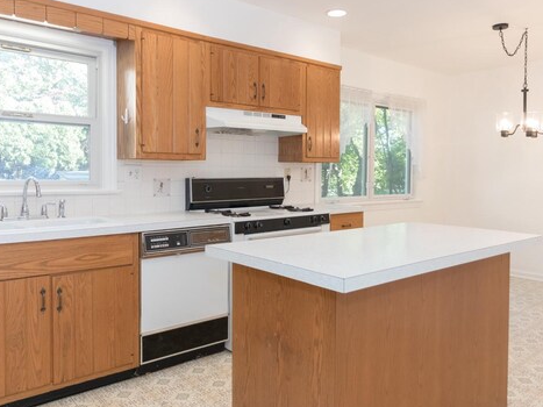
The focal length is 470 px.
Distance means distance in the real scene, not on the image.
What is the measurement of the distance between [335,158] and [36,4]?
2.71 m

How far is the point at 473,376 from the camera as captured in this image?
7.29 ft

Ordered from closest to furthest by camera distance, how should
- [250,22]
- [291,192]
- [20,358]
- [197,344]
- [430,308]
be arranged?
[430,308]
[20,358]
[197,344]
[250,22]
[291,192]

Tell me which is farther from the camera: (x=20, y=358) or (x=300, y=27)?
(x=300, y=27)

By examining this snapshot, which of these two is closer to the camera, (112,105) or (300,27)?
(112,105)

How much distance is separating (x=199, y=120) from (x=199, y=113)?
51mm

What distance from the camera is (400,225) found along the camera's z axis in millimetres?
2848

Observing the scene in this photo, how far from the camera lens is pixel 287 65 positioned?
4016mm

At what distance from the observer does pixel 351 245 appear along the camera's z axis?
6.89 feet

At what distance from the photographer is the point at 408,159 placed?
5875mm

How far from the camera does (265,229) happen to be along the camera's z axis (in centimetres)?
349

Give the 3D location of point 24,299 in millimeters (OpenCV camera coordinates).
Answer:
(-1280, 499, 2532)

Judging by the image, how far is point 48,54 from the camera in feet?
10.5

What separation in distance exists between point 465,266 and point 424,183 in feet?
13.3

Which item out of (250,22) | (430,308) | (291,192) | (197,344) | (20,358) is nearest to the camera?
(430,308)

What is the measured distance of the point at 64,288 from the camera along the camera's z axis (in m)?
2.65

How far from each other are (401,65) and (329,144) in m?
1.92

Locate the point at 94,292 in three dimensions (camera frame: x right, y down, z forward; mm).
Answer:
(-1012, 511, 2766)

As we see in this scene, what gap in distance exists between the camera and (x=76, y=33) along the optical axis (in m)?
3.14

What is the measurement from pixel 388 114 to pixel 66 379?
14.4 ft

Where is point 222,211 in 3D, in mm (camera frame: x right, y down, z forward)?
(-388, 60, 3792)

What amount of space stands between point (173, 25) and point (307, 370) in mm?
2612

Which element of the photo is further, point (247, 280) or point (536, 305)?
point (536, 305)
